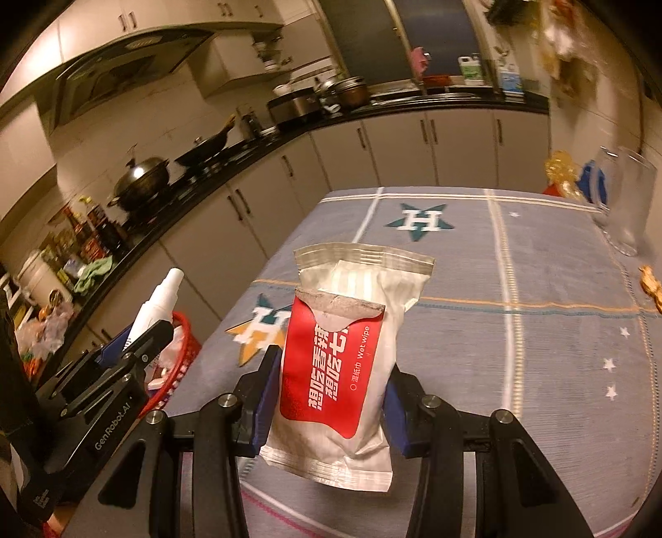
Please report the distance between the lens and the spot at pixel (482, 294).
9.2 inches, roughly.
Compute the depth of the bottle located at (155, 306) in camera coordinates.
The bottle located at (155, 306) sits about 6.4 inches away.
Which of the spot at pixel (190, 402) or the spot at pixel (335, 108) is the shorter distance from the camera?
The spot at pixel (190, 402), I think.
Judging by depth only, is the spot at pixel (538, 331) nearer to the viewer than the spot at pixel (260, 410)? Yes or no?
no
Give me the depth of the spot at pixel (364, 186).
Its depth is about 60.5 inches.
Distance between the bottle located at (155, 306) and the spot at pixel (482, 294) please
Somewhere around 12.1 inches.
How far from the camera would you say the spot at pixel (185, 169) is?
48.3 inches.
